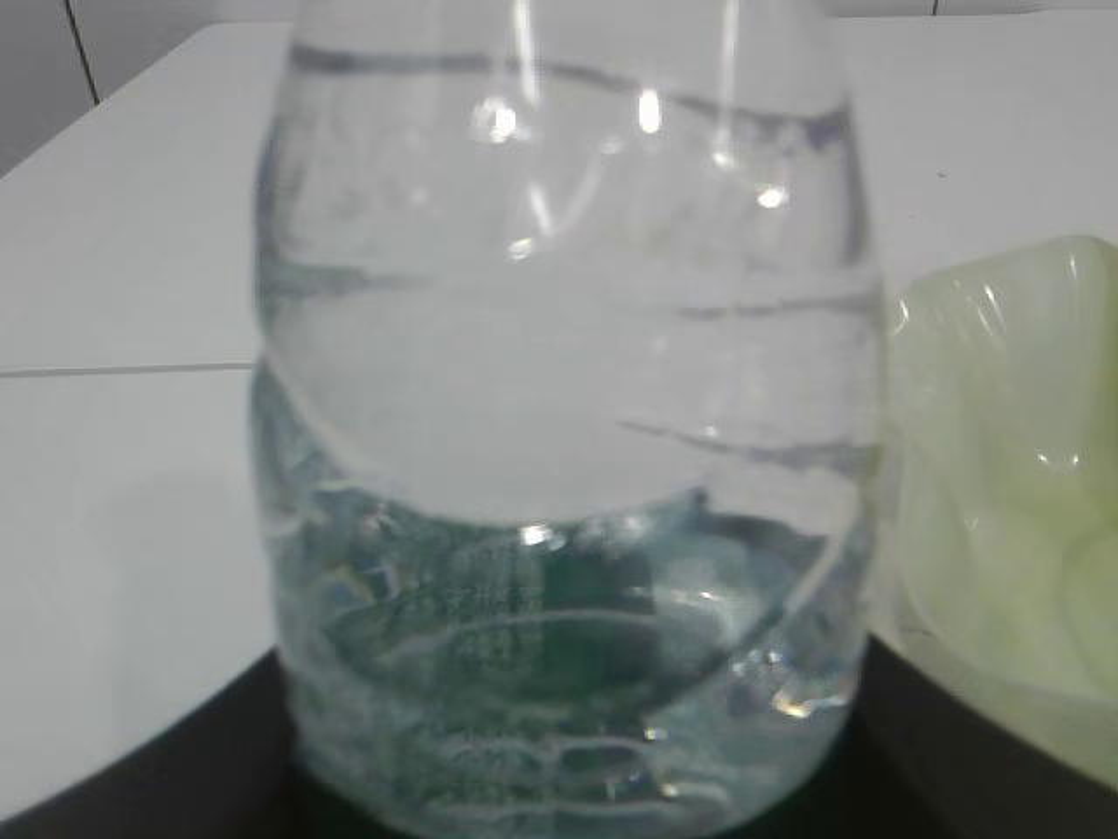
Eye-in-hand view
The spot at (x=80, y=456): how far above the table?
Relative to the table, the height of the spot at (x=80, y=456) is 0.000 meters.

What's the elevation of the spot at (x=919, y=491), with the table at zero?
The spot at (x=919, y=491) is 0.050 meters above the table.

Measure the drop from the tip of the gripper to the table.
To bring its tips level with the table, the hand must descend 0.072 meters.

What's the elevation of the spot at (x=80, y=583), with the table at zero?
Relative to the table, the height of the spot at (x=80, y=583) is 0.000 meters.

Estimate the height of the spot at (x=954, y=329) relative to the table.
Measured up from the table, the spot at (x=954, y=329) is at 0.044 meters.

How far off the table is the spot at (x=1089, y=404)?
Relative to the table, the height of the spot at (x=1089, y=404) is 0.020 meters.

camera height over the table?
The lens's height over the table is 0.166 meters.

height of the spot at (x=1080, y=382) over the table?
Relative to the table, the height of the spot at (x=1080, y=382) is 0.025 meters.

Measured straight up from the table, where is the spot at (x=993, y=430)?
Measured up from the table, the spot at (x=993, y=430) is at 0.021 meters.

